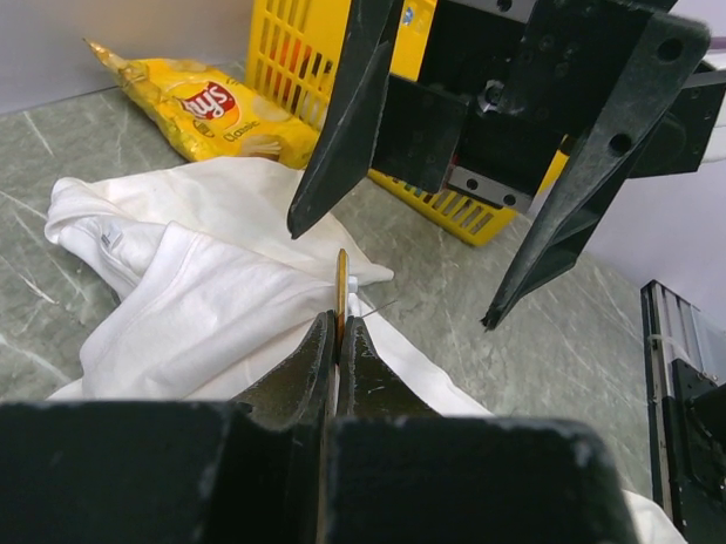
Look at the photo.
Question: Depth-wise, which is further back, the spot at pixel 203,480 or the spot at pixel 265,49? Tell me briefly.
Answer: The more distant is the spot at pixel 265,49.

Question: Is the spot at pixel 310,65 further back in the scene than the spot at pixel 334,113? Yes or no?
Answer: Yes

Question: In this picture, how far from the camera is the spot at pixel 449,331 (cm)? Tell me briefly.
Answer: It's 47.7 cm away.

